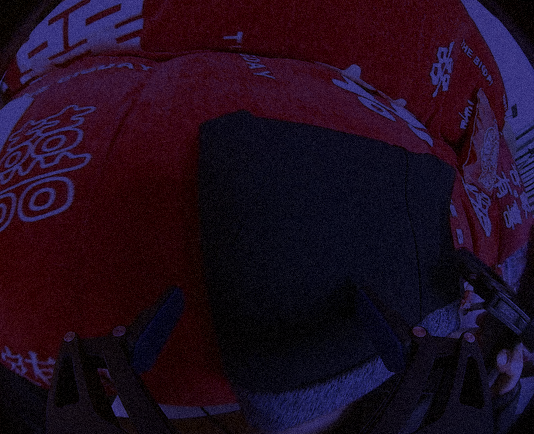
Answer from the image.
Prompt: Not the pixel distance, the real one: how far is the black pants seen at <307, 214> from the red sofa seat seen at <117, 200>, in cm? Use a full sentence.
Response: A straight line from the black pants seen at <307, 214> to the red sofa seat seen at <117, 200> would be 15.6 cm long.

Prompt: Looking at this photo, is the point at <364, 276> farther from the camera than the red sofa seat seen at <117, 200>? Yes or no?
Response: no

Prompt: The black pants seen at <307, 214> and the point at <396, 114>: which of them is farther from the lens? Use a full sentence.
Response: Looking at the black pants seen at <307, 214> and the point at <396, 114>, the one further back is the point at <396, 114>.

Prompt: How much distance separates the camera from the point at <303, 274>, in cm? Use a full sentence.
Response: Relative to the camera, the point at <303, 274> sits at a depth of 11.4 cm.

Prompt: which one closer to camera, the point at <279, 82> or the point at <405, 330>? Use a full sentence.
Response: Of the point at <279, 82> and the point at <405, 330>, the camera is closer to the point at <405, 330>.

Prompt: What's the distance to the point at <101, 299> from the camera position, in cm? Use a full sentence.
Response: Relative to the camera, the point at <101, 299> sits at a depth of 11.1 cm.

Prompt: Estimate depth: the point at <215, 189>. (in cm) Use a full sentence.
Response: The point at <215, 189> has a depth from the camera of 12.3 cm.

